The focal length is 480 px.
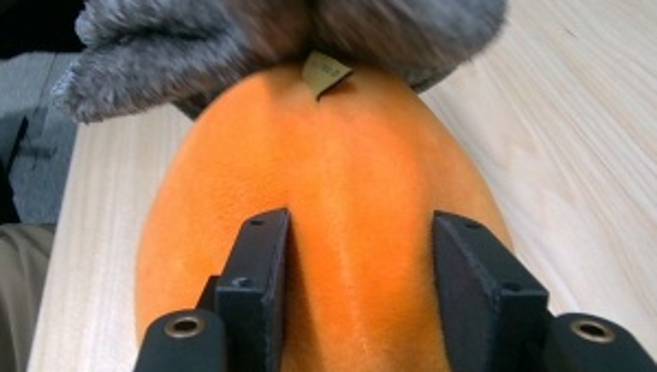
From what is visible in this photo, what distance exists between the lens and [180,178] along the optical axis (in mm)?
125

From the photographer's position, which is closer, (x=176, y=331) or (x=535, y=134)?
(x=176, y=331)

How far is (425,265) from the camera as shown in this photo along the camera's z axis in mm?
97

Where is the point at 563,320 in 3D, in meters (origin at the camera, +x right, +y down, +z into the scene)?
(0.035, 0.020, 0.070)

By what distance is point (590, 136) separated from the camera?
28.0 centimetres

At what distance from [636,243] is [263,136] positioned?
199 millimetres

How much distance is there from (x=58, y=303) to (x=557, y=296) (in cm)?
22.1

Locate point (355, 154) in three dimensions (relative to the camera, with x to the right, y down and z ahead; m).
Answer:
(0.006, -0.007, 0.110)

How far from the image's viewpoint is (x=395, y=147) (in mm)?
116

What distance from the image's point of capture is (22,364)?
284 mm

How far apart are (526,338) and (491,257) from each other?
0.01 metres

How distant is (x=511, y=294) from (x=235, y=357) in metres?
0.04

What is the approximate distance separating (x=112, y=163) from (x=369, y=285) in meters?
0.23

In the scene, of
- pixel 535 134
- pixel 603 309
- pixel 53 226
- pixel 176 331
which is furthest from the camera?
pixel 53 226

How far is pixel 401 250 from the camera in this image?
95mm

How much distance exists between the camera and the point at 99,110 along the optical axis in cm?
15.8

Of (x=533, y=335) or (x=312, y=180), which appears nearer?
(x=533, y=335)

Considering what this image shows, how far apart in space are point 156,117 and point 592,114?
0.876ft

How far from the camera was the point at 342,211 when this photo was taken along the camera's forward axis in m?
0.10

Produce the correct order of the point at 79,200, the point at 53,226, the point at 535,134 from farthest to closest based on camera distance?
the point at 53,226 > the point at 535,134 > the point at 79,200

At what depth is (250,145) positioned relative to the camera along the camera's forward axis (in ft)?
0.38

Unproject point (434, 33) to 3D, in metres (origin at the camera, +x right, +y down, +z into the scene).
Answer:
(0.030, -0.043, 0.138)

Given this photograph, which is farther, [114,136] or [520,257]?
[114,136]
